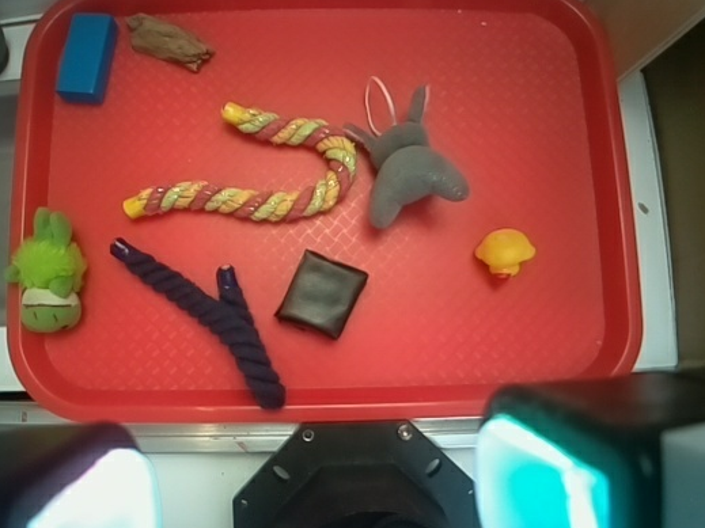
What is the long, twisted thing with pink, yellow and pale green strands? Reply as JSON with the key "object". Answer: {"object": "rope"}
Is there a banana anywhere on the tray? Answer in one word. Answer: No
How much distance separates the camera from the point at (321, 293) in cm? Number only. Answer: 29.2
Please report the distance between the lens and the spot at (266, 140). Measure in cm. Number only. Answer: 31.5
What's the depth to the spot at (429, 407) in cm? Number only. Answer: 28.8
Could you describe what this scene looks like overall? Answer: A red tray with a textured surface holds a scattered mix of small objects, including twisted ropes, a blue block, a grey toy with a looped string and a dark square item. There is also a fuzzy green toy by the left edge and a small yellow toy toward the right. Parts of a dark gripper show along the bottom of the view.
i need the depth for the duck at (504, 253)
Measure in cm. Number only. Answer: 30.4
